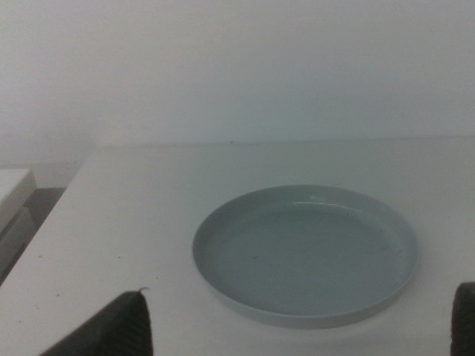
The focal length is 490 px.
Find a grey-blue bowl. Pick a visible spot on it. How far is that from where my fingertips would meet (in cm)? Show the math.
Where the fingertips would meet: at (302, 325), depth ≈ 11.9 cm
Grey-blue bowl: at (306, 253), depth ≈ 41.8 cm
Ahead = object depth - fingertip depth = 41.8 - 11.9 = 29.9 cm
Right of the fingertips ≈ 1.3 cm
Down from the fingertips ≈ 1.7 cm
Distance = sqrt(ahead^2 + right^2 + down^2) = sqrt(29.9^2 + 1.3^2 + 1.7^2) = 30.0 cm
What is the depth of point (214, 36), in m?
0.562
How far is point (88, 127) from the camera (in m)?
0.608
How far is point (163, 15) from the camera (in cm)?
54.7
